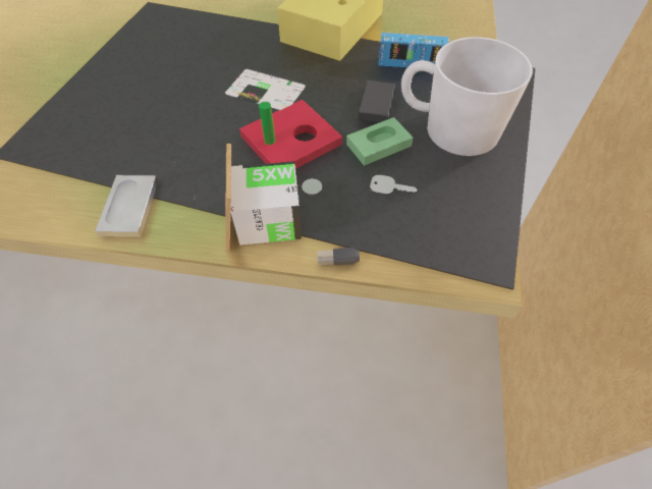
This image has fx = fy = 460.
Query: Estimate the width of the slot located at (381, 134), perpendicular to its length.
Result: 1.9 centimetres
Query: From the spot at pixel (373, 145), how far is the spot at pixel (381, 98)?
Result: 8.1 centimetres
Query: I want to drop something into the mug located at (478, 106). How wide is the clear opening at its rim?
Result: 9.0 centimetres
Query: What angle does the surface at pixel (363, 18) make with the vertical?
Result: 0 degrees
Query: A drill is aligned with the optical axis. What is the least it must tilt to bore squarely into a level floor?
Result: 35 degrees
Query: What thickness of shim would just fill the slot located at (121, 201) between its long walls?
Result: 2.1 centimetres
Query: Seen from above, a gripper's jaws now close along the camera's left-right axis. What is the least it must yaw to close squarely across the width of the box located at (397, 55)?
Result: 82 degrees
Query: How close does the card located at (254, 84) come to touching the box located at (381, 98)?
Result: 7.7 centimetres
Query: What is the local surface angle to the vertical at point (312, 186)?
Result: 90 degrees
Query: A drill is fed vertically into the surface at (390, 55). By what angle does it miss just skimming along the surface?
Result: 0 degrees
